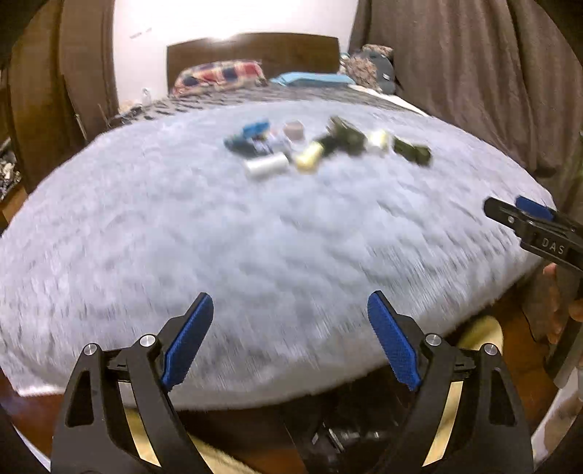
Of the pale fluffy blanket at pixel 255,237 and the white cylinder at pixel 266,166, the one farther from the camera is the white cylinder.
The direct distance between the white cylinder at pixel 266,166 and the pale fluffy blanket at pixel 255,237 works out to 10.4 cm.
Of pixel 396,204 and pixel 192,57, the shallower in depth is pixel 396,204.
